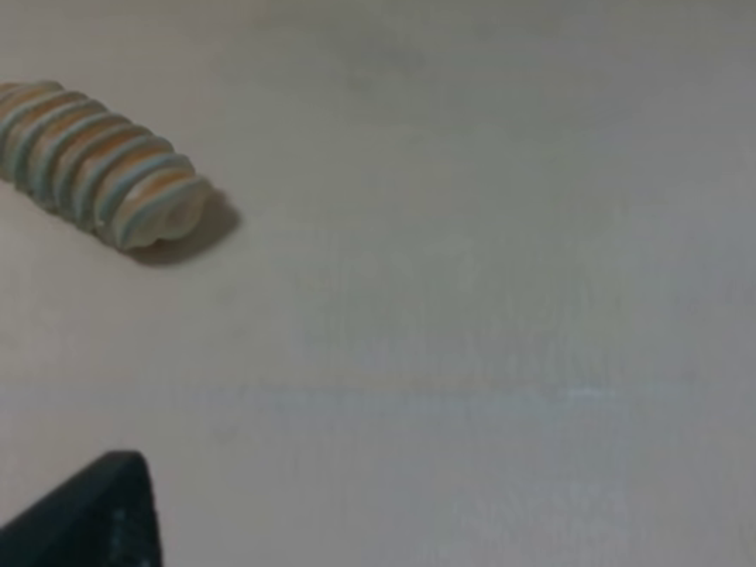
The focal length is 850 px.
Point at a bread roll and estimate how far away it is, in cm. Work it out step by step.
Pixel: (100, 177)
Edge pixels: (63, 218), (119, 116)
Apparent size = √((119 - 63)² + (218 - 116)²) = 116 px
Actual size ≈ 6.0 cm
Distance = focal length · actual size / apparent size = 850 · 6.0 / 116 = 44.0 cm
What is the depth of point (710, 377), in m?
0.392
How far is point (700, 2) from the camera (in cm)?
60.6
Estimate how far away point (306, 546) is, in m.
0.339
